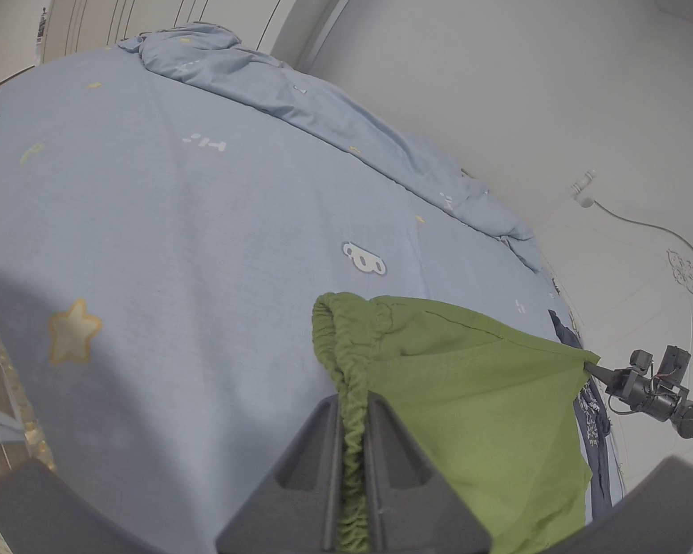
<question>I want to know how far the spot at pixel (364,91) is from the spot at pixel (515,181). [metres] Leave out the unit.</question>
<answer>1.210</answer>
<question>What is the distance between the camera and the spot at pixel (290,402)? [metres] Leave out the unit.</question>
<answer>0.119</answer>
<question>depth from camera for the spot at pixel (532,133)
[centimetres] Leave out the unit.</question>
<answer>112.0</answer>
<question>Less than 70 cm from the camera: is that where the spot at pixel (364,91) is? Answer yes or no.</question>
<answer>no</answer>
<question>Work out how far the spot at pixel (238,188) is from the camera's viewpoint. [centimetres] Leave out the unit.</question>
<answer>20.0</answer>
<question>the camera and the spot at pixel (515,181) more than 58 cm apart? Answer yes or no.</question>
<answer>yes</answer>
